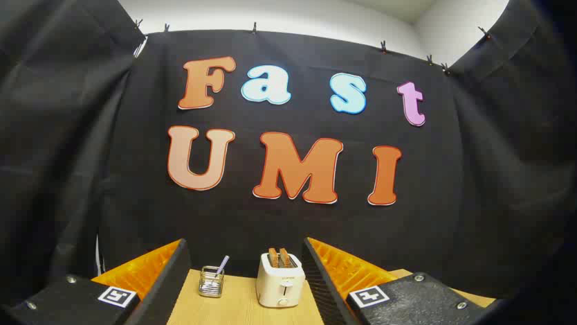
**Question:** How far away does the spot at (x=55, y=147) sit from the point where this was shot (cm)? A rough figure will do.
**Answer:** ~46 centimeters.

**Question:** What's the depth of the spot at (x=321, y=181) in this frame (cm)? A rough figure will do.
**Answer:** ~90 centimeters.

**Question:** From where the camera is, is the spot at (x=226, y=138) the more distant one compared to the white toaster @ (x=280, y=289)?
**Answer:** Yes.

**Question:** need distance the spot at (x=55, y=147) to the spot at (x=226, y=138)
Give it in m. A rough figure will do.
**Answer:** ~0.69 meters.

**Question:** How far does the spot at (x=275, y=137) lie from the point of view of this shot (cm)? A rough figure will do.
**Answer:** ~91 centimeters.

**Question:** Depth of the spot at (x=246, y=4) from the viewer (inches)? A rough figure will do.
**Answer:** ~68 inches.

